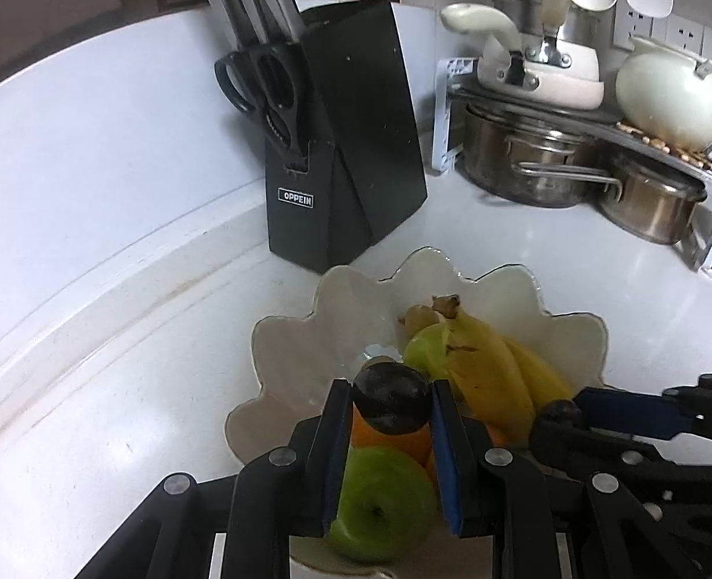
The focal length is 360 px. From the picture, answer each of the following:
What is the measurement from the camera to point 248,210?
33.5cm

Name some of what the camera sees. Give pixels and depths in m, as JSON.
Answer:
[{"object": "scalloped white bowl", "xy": [302, 335], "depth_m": 0.197}, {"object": "green apple", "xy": [383, 504], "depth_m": 0.115}, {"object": "dark plum", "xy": [391, 398], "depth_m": 0.107}, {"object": "black knife block", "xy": [354, 138], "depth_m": 0.254}]

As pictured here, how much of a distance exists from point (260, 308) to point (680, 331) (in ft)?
1.264

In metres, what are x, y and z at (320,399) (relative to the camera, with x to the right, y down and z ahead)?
(-0.021, 0.061, 0.193)

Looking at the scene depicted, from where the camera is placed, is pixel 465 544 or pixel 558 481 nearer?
pixel 558 481

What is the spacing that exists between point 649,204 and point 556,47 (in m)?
0.219

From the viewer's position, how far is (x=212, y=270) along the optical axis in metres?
0.328

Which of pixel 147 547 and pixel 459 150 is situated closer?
pixel 147 547

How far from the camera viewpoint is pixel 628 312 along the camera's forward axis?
254 millimetres

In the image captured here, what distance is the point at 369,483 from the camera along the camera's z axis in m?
0.119

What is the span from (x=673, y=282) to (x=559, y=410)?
32.0 cm

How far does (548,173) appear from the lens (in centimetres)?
32.0

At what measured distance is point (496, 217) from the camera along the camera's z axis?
0.384 m

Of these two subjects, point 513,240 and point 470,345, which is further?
point 513,240

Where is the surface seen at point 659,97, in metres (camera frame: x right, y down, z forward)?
(0.333, -0.223, 0.247)

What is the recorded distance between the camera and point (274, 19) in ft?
0.560

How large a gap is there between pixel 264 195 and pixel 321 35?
7.23 inches

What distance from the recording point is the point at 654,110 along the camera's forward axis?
0.260m
